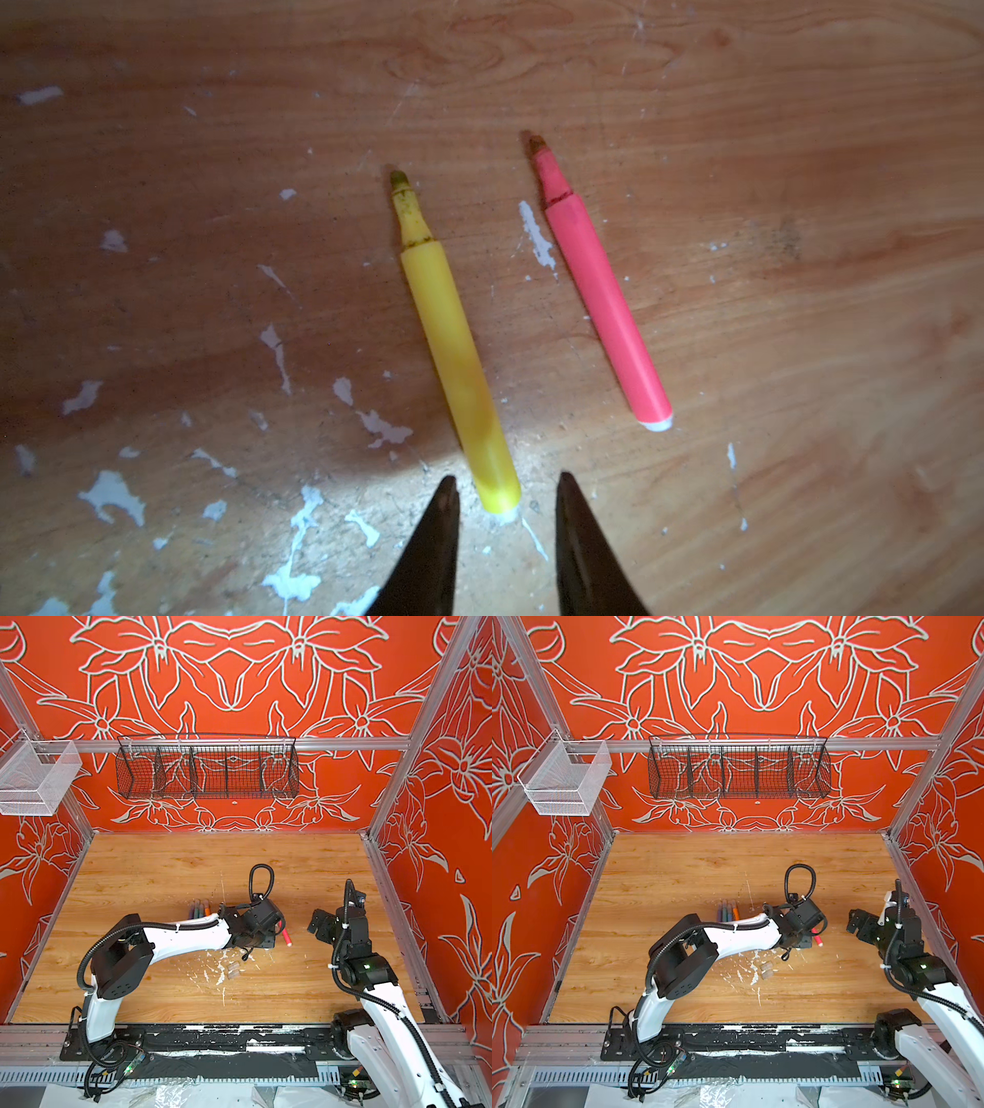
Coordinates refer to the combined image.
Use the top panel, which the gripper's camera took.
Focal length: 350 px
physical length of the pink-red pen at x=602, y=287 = 0.124 m
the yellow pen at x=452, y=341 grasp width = 0.016 m
